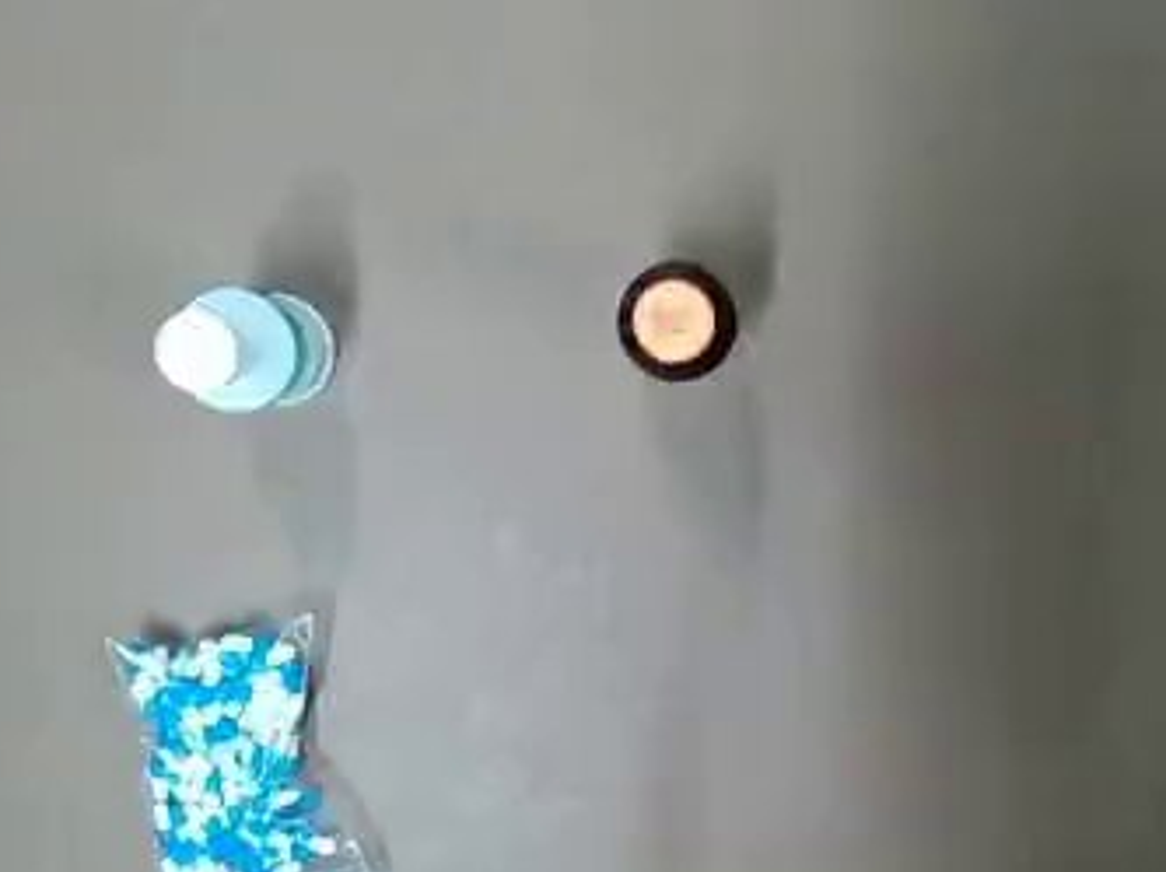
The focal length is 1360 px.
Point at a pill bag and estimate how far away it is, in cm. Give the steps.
Pixel: (250, 835)
Endpoints: (148, 795), (309, 760)
Size in the image = √((309 - 148)² + (795 - 760)²) = 165 px
Real size ≈ 7.2 cm
Depth = focal length × real size / size in the image = 1360 × 7.2 / 165 = 59.3 cm
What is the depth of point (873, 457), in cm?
58.3
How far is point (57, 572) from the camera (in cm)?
58.7
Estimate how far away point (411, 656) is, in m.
0.595
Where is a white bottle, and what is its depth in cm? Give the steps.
Pixel: (243, 351)
Endpoints: (245, 292), (245, 411)
Size in the image = 411 - 292 = 119 px
Real size ≈ 4.4 cm
Depth = focal length × real size / size in the image = 1360 × 4.4 / 119 = 50.3 cm
